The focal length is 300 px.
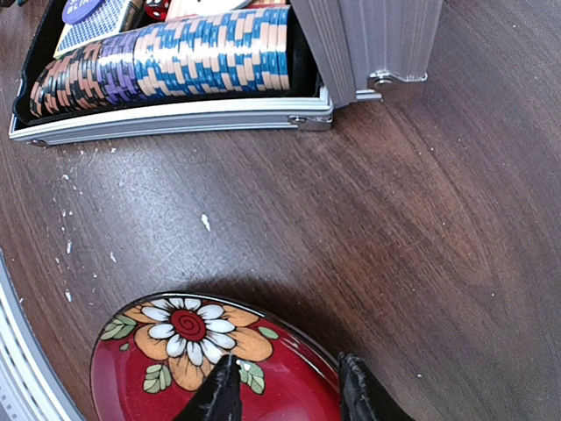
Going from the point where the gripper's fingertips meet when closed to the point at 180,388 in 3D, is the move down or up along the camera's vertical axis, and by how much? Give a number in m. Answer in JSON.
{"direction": "down", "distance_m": 0.043}

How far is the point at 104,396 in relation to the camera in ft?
0.427

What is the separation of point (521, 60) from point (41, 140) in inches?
12.16

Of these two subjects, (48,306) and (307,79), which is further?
(48,306)

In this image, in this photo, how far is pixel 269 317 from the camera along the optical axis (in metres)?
0.117

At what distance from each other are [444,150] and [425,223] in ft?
0.123

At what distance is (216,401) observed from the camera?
0.063 m

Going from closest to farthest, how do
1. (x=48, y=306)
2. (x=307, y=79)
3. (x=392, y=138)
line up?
(x=307, y=79)
(x=392, y=138)
(x=48, y=306)

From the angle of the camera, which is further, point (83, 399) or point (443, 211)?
point (83, 399)

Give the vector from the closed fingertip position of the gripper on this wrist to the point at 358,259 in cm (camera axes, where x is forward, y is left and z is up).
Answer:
(4.1, -3.2, 3.1)

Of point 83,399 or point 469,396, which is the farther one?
point 83,399

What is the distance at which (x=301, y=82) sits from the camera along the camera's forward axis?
0.360 ft

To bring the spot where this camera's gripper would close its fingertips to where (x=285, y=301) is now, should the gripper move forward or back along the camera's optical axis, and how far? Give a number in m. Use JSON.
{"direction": "forward", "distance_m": 0.044}

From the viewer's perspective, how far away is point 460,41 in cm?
13.0

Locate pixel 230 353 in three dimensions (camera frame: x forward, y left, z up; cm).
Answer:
(12.9, 2.6, -6.9)

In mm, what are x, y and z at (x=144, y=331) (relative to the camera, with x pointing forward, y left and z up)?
(134, 73, -64)

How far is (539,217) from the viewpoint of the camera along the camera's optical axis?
119 mm

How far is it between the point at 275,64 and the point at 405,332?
0.132m

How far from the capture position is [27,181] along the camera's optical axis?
0.168m

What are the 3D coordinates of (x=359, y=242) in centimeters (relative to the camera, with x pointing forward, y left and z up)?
(13.3, -3.4, -1.6)

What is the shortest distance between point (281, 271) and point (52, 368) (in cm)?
20.3

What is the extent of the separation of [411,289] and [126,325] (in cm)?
14.3

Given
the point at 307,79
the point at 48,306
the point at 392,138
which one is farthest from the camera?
the point at 48,306

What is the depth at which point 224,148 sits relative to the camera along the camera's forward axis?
0.475 ft

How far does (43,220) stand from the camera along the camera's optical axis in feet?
0.533

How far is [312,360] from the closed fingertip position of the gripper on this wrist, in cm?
2.8

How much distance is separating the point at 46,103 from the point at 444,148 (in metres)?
0.219
